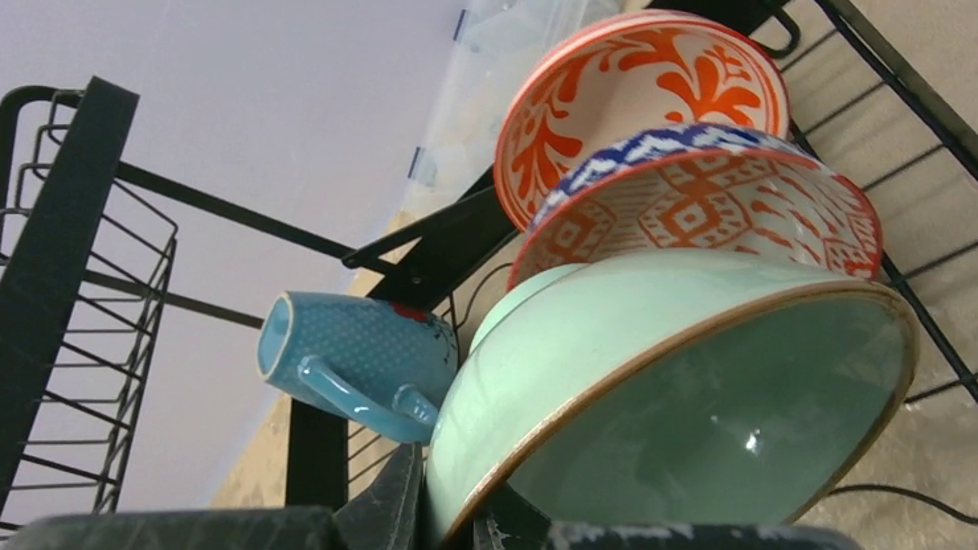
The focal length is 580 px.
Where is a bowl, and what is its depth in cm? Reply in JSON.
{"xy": [710, 185], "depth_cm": 21.1}
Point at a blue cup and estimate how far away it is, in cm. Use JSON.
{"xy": [359, 353], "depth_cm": 32.4}
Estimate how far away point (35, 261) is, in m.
0.18
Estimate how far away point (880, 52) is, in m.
0.20
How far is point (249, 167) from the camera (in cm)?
50.4
